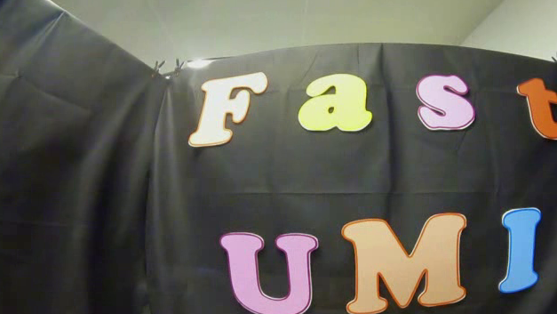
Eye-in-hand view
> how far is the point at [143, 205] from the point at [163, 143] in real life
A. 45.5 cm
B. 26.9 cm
B.
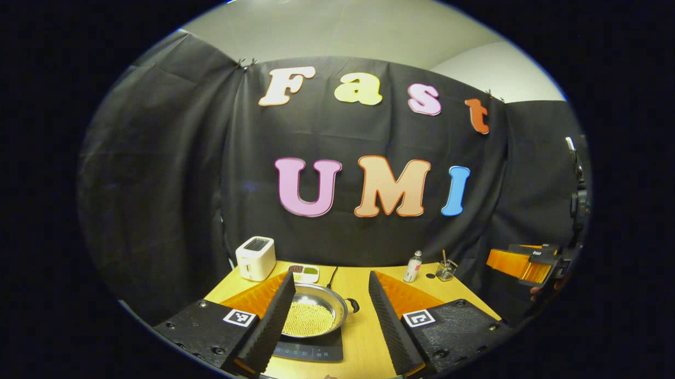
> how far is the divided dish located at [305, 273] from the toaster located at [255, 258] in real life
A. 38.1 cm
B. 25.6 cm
B.
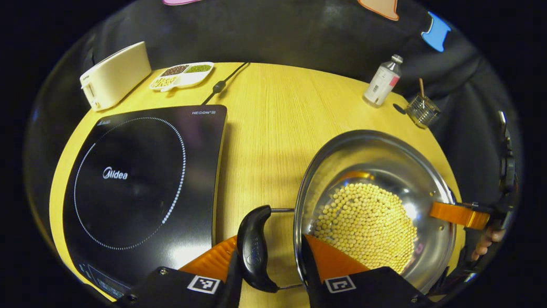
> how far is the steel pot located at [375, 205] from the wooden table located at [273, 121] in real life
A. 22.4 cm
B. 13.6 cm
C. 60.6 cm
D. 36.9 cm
A.
